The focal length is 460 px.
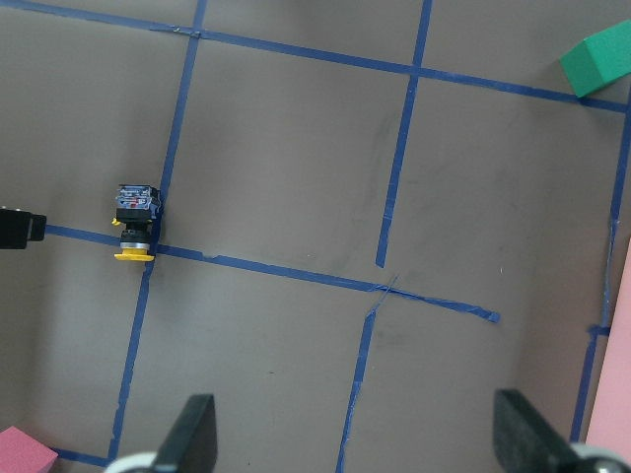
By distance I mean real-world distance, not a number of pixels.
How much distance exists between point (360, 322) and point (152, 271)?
0.230 m

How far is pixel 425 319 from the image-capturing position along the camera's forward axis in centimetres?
48.6

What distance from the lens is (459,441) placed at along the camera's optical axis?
18.97 inches

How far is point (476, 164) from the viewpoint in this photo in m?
0.489

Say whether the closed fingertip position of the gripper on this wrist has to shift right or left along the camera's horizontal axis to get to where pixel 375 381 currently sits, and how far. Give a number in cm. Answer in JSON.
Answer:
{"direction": "right", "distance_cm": 5.0}

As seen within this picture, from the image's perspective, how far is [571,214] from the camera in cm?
48.6

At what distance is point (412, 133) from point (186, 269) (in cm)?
28.3

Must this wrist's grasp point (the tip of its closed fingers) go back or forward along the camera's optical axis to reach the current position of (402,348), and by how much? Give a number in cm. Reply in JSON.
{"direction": "forward", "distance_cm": 32.5}

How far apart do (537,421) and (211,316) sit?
0.407 metres

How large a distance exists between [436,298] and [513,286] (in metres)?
0.082

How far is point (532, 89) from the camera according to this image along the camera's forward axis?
49.0 cm

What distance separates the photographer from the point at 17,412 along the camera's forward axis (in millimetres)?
490

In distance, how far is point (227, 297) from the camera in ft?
1.606

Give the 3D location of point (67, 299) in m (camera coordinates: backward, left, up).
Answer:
(-0.492, 0.269, -0.066)

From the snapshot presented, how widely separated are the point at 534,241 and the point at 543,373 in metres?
0.140

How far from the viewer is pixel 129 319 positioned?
491 millimetres

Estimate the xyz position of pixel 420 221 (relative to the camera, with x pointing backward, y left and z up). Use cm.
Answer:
(-48.8, -11.1, 1.8)

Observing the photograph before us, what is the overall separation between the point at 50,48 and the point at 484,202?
50.0 centimetres

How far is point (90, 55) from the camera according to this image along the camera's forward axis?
49.8 cm

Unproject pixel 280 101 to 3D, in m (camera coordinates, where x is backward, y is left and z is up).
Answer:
(-0.494, 0.039, 0.147)

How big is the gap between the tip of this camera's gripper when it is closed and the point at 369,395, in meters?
0.345

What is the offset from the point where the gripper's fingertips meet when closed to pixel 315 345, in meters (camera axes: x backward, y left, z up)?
(-0.326, 0.014, -0.056)
